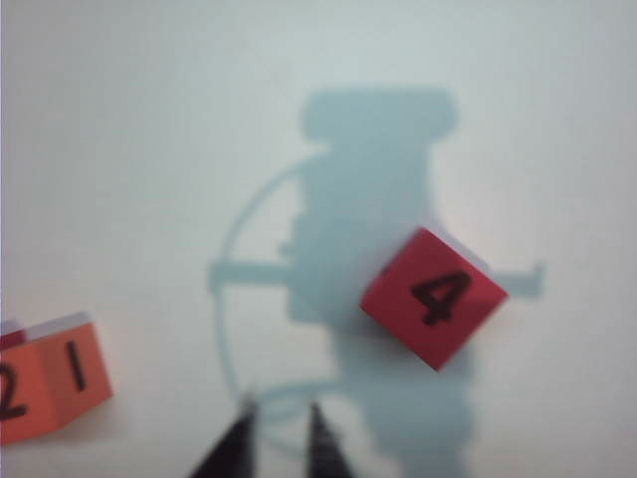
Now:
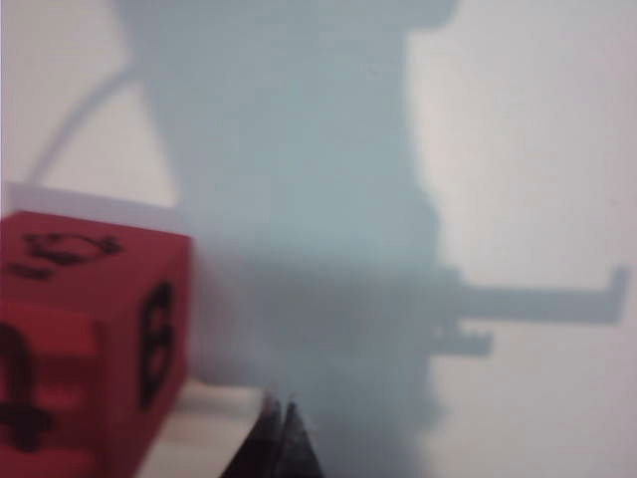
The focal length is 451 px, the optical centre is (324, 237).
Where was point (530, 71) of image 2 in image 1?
[301, 208]
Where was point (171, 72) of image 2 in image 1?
[162, 247]
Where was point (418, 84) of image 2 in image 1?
[259, 225]
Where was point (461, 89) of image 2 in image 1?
[276, 222]
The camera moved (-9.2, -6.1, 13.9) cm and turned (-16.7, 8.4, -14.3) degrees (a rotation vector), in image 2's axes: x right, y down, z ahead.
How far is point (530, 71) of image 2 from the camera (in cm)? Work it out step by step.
Match in image 1: (301, 208)
Lens distortion: small
Without the rotation = (301, 208) rotated by (16.7, -8.4, 14.3) degrees = (256, 55)
Shift in x = 256 - 530 = -274 px
Pixels from centre = 256 - 324 = -68 px
Depth = (focal length × move right - pixels from centre × move ahead) / shift = (451 × (-9.2) - (-68) × 13.9) / (-274) = (-4149.2 - (-945.2)) / (-274) = -3204 / (-274) = 11.7 cm
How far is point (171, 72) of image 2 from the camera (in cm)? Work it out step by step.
Match in image 1: (162, 247)
Lens distortion: small
Without the rotation = (162, 247) rotated by (16.7, -8.4, 14.3) degrees = (92, 54)
Shift in x = 92 - 171 = -79 px
Pixels from centre = 92 - 324 = -232 px
Depth = (focal length × move right - pixels from centre × move ahead) / shift = (451 × (-9.2) - (-232) × 13.9) / (-79) = (-4149.2 - (-3224.8)) / (-79) = -924.4 / (-79) = 11.7 cm
